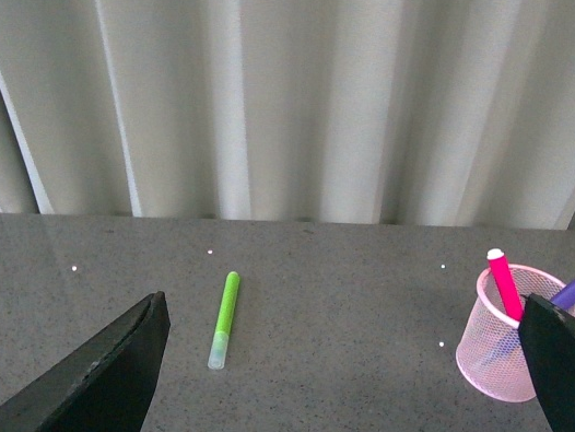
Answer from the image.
Q1. Could you estimate how far the surface at (330,59) is from the camera? Give it in m. No need to be exact.
A1. 0.54 m

Q2. Could you estimate how far the surface at (284,131) is from the camera? Give it in m. No need to be exact.
A2. 0.59 m

Q3. Could you estimate how far the surface at (245,307) is from the camera? Give it in m. No need to be exact.
A3. 0.49 m

Q4. Could you estimate how far the surface at (263,408) is from the camera? Give it in m. No need to be exact.
A4. 0.38 m

Q5. Could you estimate how far the surface at (266,120) is from the camera? Give it in m. No need to be exact.
A5. 0.57 m

